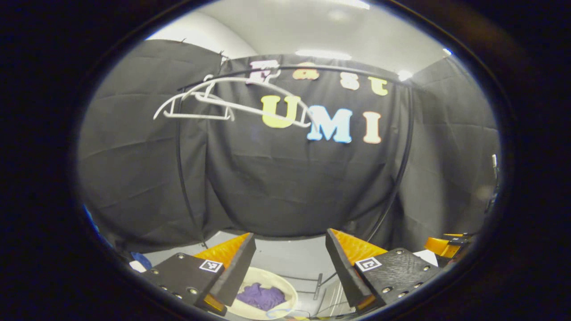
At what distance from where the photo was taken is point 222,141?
1.161 m

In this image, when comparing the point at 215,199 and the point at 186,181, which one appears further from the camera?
the point at 215,199

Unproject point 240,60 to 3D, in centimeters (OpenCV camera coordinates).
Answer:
(-50.4, -127.3, 112.8)

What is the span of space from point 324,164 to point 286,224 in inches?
29.31

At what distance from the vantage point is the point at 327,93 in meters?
1.041

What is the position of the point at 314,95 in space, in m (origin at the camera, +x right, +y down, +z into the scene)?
(0.246, -0.649, 1.074)

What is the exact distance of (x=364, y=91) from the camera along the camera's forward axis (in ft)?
3.171

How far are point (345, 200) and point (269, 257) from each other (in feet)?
2.953

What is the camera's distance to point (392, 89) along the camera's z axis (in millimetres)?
872

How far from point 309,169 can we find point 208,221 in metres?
1.221

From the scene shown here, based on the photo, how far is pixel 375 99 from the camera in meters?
0.961

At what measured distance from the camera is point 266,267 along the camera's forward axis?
0.848 meters

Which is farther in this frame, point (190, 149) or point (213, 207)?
point (213, 207)

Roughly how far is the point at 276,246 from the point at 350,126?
4.566ft

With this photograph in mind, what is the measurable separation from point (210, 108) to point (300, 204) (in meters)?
1.314

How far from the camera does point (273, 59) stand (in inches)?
43.07

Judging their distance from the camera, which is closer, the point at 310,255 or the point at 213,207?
the point at 310,255

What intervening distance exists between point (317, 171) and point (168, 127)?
1.288 meters

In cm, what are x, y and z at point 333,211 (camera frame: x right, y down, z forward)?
(44.3, 51.6, 119.1)

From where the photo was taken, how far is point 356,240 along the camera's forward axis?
0.351 ft

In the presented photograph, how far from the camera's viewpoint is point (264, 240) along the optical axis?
1.240 m
